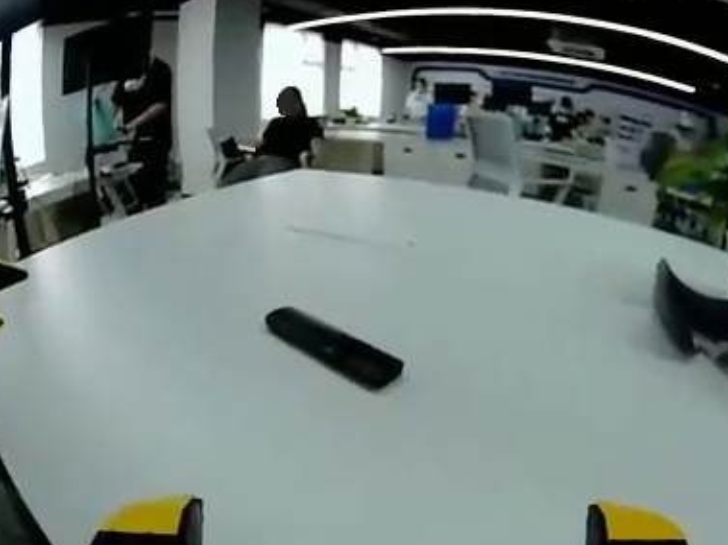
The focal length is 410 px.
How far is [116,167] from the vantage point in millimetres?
1895

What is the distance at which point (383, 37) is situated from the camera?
5086 mm

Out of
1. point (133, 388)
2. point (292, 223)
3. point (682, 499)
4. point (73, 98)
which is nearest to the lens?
point (682, 499)

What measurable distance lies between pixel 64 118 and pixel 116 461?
3295 millimetres

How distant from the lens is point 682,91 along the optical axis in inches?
145.36

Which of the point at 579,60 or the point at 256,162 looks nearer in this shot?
the point at 256,162

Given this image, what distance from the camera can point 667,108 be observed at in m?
3.92

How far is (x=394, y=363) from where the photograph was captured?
32.4cm

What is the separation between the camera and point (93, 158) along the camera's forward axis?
1.45 m

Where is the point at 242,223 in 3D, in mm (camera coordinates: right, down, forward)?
(-232, -96, 750)

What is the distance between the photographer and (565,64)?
14.495 ft

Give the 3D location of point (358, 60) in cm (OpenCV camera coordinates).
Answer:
(-11.7, -296.6, 509.0)

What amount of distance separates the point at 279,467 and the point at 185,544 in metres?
0.18

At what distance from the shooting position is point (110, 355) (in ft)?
1.12

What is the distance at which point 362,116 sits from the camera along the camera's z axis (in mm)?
5073

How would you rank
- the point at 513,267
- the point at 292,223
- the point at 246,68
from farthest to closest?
the point at 246,68, the point at 292,223, the point at 513,267

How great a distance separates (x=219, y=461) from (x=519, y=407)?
0.23 metres

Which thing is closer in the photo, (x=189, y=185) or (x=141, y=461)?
(x=141, y=461)

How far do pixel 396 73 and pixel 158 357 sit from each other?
5.84 metres

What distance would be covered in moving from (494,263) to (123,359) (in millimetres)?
498

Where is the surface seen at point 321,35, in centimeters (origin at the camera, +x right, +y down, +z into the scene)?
(-60.1, -318.0, 472.4)

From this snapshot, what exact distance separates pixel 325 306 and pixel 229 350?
123 millimetres

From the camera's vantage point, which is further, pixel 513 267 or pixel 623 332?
pixel 513 267
